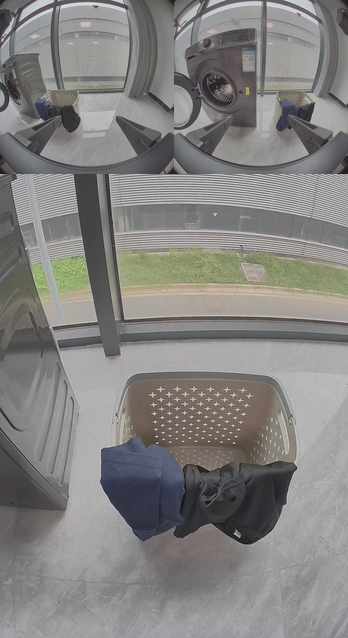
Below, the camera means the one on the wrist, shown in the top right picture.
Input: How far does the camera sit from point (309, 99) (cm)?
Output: 52.6 cm.
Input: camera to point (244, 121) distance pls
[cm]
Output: 50.5 cm.
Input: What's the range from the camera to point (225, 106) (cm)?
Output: 42.2 cm.
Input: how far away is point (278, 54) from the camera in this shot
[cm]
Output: 99.0 cm.
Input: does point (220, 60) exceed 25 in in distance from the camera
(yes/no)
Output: No.
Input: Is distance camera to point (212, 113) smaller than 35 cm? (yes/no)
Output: No.
